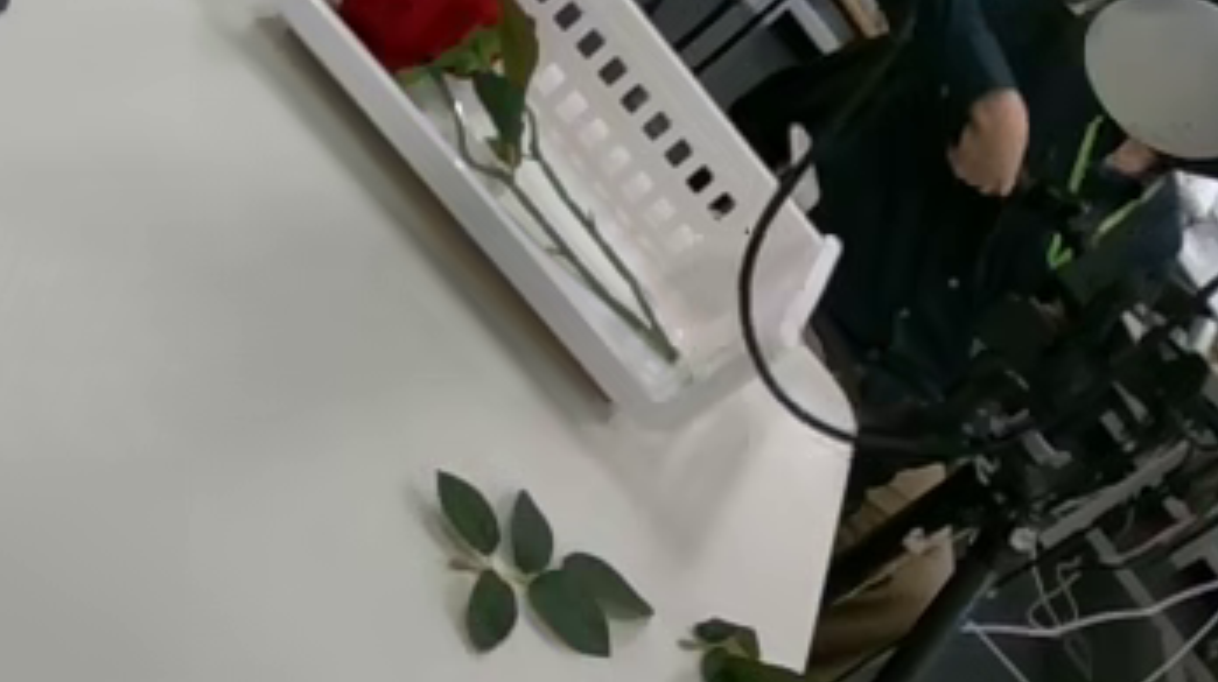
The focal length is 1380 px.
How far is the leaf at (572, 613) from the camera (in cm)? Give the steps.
Actual span ≈ 5.2 cm
Edge pixels: (535, 577), (607, 648)
Span in pixels = √((607 − 535)² + (648 − 577)²) = 101 px
Depth = focal length × actual span / span in pixels = 1380 × 5.2 / 101 = 71.0 cm
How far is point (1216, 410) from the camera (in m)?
1.251
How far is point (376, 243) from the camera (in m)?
0.743
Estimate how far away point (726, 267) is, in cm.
103.5
